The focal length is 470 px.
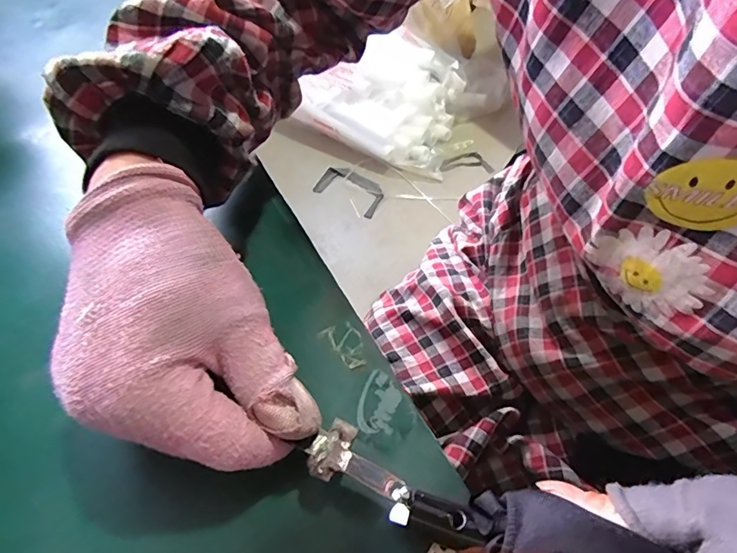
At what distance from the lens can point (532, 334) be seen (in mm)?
338

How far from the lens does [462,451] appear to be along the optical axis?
32.9cm

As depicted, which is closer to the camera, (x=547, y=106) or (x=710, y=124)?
(x=710, y=124)

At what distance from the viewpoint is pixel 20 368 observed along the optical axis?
25.2 centimetres

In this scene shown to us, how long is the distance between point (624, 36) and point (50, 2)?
2.095 ft

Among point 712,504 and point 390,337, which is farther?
point 390,337

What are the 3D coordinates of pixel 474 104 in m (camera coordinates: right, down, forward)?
(0.339, -0.552, 1.501)

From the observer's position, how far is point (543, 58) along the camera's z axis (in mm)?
204

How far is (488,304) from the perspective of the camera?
0.379 meters

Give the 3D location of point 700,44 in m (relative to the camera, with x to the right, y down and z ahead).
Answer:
(0.099, -0.070, 0.140)

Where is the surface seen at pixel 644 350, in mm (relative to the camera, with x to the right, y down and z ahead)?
(175, 47, 297)

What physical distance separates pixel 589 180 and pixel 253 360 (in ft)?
0.548

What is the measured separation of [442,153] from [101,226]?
1332 mm

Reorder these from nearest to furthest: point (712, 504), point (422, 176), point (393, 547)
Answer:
point (712, 504) → point (393, 547) → point (422, 176)

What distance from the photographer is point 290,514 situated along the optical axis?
19.7 centimetres

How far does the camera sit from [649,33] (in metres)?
0.174

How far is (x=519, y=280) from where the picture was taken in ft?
1.209

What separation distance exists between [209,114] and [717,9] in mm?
185

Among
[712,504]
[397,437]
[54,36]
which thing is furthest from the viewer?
[54,36]

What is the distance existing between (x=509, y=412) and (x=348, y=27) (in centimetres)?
30.1

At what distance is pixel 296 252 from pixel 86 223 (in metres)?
0.126

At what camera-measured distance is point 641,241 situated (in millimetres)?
202
